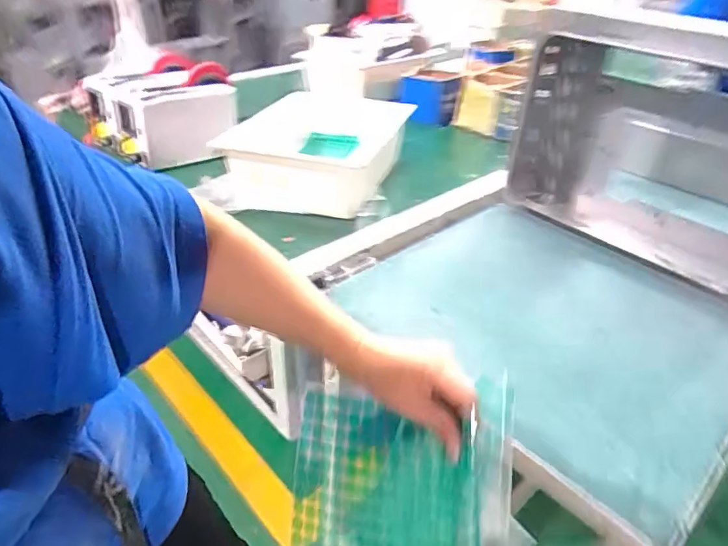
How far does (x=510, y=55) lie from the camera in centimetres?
149.4

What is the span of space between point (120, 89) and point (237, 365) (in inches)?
23.40

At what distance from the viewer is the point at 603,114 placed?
943 millimetres

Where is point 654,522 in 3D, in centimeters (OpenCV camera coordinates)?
(27.2, 23.4, 48.0)

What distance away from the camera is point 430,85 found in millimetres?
1295

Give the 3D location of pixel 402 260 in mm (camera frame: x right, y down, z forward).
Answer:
(63, -20, 845)

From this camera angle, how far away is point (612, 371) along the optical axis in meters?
0.668

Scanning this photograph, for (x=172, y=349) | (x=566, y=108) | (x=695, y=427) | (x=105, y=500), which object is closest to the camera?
(x=105, y=500)

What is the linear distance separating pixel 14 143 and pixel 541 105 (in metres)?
0.955

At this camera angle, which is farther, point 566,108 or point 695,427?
point 566,108

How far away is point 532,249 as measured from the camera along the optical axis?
883 millimetres

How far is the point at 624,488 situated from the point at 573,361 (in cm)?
19.4

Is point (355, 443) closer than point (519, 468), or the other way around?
point (355, 443)

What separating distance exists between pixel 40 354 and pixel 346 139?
0.932 metres

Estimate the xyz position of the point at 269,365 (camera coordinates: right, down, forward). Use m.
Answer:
(-0.184, 0.179, 0.996)

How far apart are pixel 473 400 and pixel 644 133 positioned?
85.0 cm

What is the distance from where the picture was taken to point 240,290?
0.393m

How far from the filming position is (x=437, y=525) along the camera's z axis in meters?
0.367

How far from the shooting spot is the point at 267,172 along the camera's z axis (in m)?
0.928

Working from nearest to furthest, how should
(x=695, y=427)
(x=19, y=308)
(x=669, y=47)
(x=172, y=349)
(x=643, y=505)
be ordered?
(x=19, y=308), (x=643, y=505), (x=695, y=427), (x=669, y=47), (x=172, y=349)

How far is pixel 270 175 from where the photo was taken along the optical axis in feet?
3.053

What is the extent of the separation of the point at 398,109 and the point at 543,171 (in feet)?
1.049

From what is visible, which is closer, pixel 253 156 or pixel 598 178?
pixel 253 156
